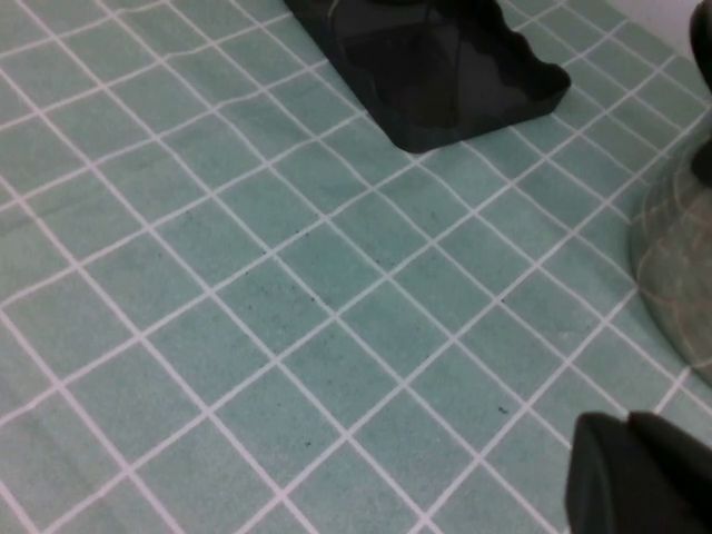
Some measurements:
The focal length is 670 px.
Measured from the camera, the point at column 441, row 80 sits behind the point at column 316, row 176 by 0.069 metres.
The image puts the point at column 181, row 210 at a depth of 0.338 metres.
Between the point at column 21, row 413 and the point at column 462, row 272, the one that comes first in depth is the point at column 21, row 413.
The point at column 211, row 285 appears at a camera distance of 0.319 metres.
Straight-line distance, the point at column 181, row 210 to the point at column 292, row 235: 0.056 metres.
